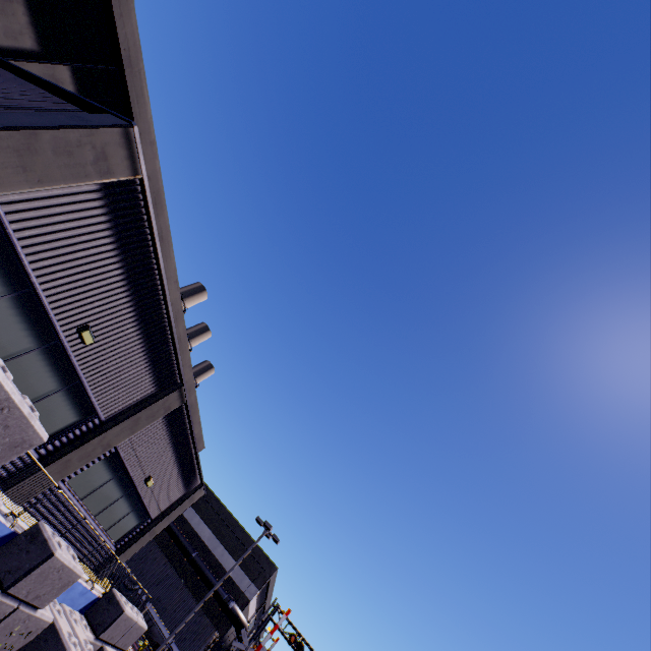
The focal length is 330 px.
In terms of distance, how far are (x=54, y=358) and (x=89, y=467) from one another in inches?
179

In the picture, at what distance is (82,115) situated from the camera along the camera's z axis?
20.8 ft

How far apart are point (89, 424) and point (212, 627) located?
25.8 m

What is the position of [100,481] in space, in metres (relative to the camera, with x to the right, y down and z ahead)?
(-7.78, 5.39, 11.23)

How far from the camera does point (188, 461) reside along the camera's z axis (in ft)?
48.3

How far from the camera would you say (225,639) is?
3155 centimetres

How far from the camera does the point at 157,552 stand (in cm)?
2808

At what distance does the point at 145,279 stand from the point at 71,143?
11.1 feet

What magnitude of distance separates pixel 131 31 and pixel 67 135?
30.1ft

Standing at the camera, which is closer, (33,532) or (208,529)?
(33,532)

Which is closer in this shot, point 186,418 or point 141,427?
point 141,427

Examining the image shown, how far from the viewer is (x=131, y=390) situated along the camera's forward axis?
10062 millimetres

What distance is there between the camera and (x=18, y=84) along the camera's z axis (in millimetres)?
8414

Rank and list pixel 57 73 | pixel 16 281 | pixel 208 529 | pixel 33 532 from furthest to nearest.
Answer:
1. pixel 208 529
2. pixel 57 73
3. pixel 33 532
4. pixel 16 281

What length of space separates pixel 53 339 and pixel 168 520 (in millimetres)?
12144

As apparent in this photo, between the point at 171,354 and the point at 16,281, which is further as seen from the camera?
the point at 171,354

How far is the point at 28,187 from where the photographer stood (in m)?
5.68

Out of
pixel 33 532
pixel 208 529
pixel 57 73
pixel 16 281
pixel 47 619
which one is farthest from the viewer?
pixel 208 529

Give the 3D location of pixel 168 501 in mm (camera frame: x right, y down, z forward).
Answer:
(-7336, 8239, 15195)

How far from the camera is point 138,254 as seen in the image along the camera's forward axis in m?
8.03

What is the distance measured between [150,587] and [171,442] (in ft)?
74.3

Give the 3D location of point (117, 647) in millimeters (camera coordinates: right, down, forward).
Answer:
(-8008, 12394, 12531)

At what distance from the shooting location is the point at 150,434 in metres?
11.8
